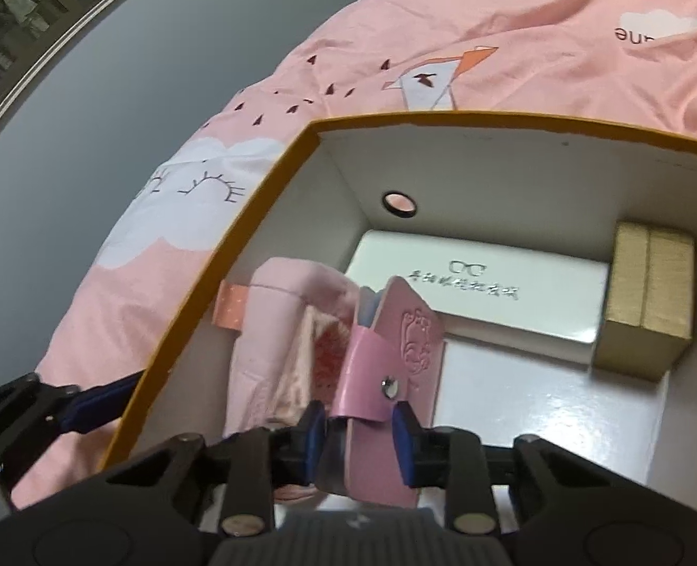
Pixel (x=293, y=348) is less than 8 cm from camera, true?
No

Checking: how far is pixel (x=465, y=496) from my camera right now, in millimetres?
Around 60 mm

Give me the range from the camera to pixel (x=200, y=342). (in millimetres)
Around 174 mm

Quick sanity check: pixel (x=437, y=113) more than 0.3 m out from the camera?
No

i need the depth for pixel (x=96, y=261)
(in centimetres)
Around 27.5 cm

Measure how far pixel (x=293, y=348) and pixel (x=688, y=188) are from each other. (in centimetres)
Around 19.4 cm

